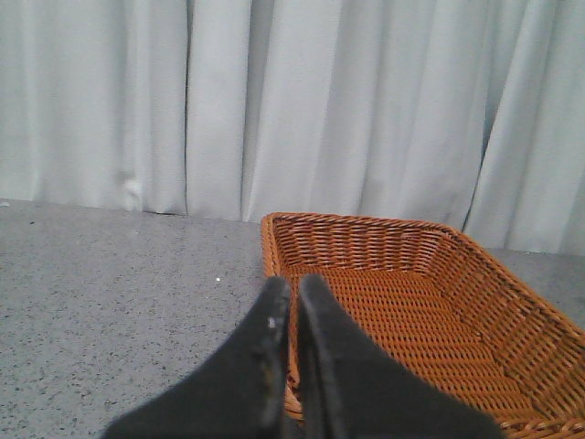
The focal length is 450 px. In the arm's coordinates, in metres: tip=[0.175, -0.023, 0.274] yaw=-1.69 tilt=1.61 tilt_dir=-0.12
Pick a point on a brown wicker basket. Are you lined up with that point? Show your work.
Brown wicker basket: pixel (411, 312)
Spot straight below the gripper: below the picture
Error right in the picture ≈ 0.150 m
Error up in the picture ≈ 0.292 m
Picture right, in the arm's axes = (cos(yaw), sin(yaw)) = (cos(-1.69), sin(-1.69)) = (-0.119, -0.993)
Picture up, in the arm's axes = (-sin(yaw), cos(yaw)) = (0.993, -0.119)
Move = error right * picture right + error up * picture up = 0.150 * (-0.119, -0.993) + 0.292 * (0.993, -0.119) = (0.272, -0.184) m
Goal = tip + move = (0.175, -0.023) + (0.272, -0.184) = (0.447, -0.207) m
Distance to move = sqrt(0.272^2 + (-0.184)^2) = 0.328 m
Lined up (within 0.02 m)? 0.328 >= 0.02, so no
